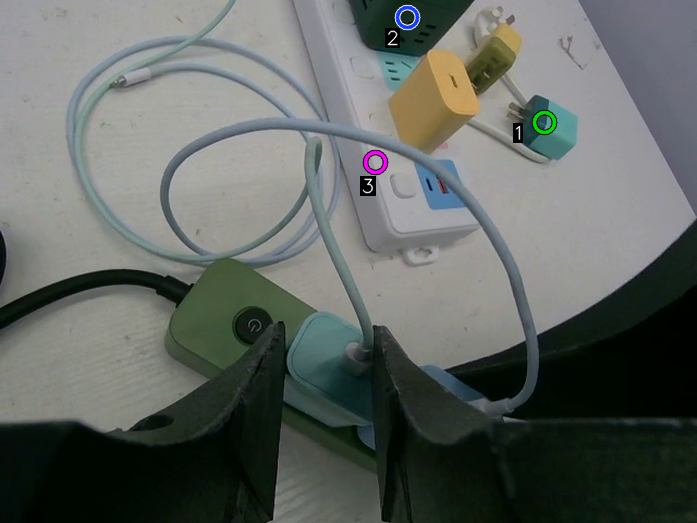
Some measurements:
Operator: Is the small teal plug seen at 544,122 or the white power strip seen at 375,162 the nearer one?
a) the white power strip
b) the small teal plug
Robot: a
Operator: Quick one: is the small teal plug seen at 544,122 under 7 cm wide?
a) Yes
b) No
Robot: a
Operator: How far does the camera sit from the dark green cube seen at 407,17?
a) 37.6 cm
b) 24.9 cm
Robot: b
